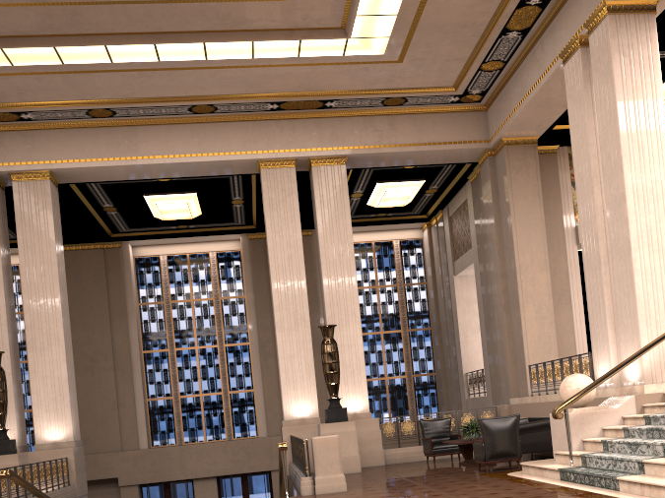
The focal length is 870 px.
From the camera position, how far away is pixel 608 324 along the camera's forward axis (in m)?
12.6

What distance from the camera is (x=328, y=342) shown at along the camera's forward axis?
637 inches

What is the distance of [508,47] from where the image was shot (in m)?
15.9

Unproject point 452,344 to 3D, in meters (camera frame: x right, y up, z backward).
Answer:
(3.26, -2.58, -23.43)

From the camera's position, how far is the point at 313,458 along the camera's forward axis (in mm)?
12027

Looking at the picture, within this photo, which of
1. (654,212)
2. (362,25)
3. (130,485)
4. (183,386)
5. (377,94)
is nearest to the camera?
(654,212)

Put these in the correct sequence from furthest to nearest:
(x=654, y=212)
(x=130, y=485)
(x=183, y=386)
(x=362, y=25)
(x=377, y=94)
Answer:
1. (x=183, y=386)
2. (x=130, y=485)
3. (x=377, y=94)
4. (x=362, y=25)
5. (x=654, y=212)

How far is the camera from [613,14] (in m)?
12.3

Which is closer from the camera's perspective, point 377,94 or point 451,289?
point 377,94

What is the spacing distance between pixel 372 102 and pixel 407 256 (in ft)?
27.3

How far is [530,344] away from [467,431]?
11.1 feet

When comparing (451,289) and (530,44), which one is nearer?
(530,44)

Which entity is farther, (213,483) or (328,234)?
(213,483)

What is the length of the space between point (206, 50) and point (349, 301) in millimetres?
5496

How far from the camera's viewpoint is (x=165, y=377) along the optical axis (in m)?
24.4

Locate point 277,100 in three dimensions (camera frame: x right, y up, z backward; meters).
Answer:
(-1.04, 2.79, -17.55)

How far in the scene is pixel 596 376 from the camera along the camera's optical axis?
1303 cm

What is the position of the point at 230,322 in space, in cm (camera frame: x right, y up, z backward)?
(-290, -208, -2484)

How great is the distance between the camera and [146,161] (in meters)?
17.8

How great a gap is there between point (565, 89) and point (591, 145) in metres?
2.72

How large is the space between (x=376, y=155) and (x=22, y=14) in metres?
7.26

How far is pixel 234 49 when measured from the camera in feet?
50.4

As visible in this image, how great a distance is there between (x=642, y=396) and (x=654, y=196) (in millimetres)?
2751
